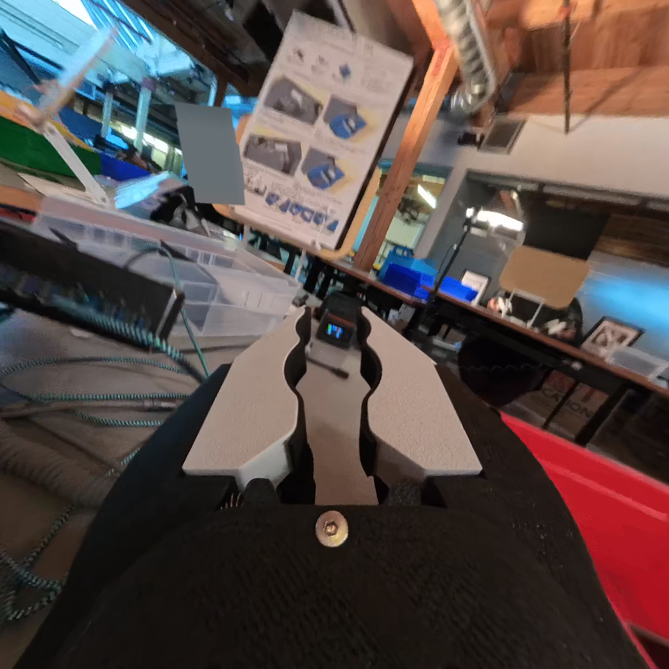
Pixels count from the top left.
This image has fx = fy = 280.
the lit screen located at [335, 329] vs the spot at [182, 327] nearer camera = The spot at [182, 327]
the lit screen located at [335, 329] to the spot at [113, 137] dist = 649.3 cm
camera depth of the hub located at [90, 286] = 19.0 cm
